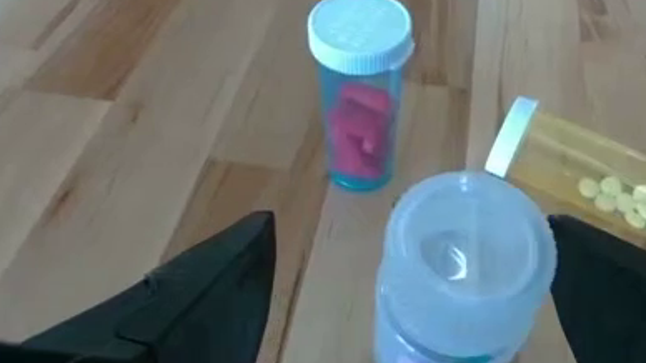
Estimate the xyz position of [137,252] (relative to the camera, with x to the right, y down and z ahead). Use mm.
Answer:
(-56, 21, 170)

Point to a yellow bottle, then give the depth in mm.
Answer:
(605, 175), 162 mm

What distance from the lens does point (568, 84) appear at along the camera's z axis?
0.656ft

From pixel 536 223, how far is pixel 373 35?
61mm

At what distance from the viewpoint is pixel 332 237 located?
0.553 ft

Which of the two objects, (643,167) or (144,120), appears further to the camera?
(144,120)

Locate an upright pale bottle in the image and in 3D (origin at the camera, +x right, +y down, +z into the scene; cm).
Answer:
[455, 290], at (2.3, 1.9, 9.3)

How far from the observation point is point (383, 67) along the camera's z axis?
0.13m

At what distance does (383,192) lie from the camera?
177 millimetres

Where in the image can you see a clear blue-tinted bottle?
[360,92]

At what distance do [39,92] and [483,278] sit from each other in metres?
0.19

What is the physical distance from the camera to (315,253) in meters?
0.17

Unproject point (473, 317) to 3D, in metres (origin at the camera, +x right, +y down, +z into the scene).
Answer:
(0.026, 0.024, 0.094)

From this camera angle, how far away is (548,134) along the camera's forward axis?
0.535ft

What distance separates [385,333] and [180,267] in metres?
0.05

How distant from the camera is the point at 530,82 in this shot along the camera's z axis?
20.1 centimetres

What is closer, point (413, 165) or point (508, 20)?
point (413, 165)

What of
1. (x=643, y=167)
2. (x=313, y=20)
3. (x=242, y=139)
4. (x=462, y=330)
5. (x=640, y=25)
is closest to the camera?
(x=462, y=330)

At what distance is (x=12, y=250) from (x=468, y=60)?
171mm

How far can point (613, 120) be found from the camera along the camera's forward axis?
0.19 m
